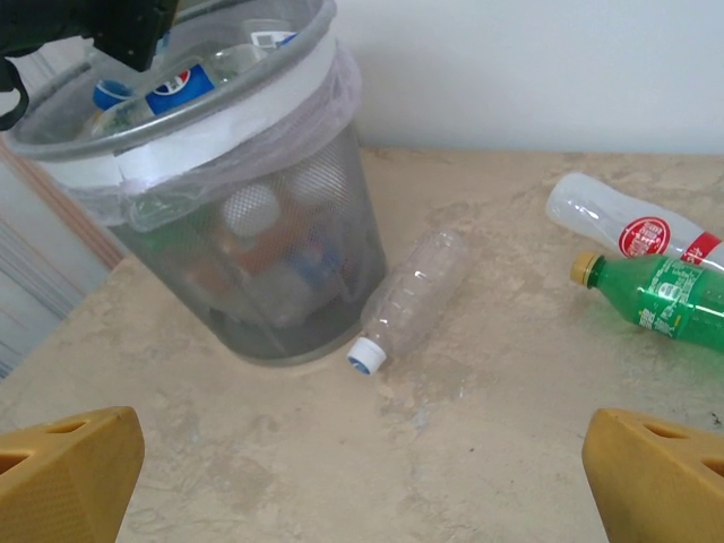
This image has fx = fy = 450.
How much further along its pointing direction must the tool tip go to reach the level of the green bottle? 22.7 centimeters
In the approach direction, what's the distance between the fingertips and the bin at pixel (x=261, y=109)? 21.9 centimeters
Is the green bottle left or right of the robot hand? right
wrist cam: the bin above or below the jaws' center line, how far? up by 3.7 centimeters
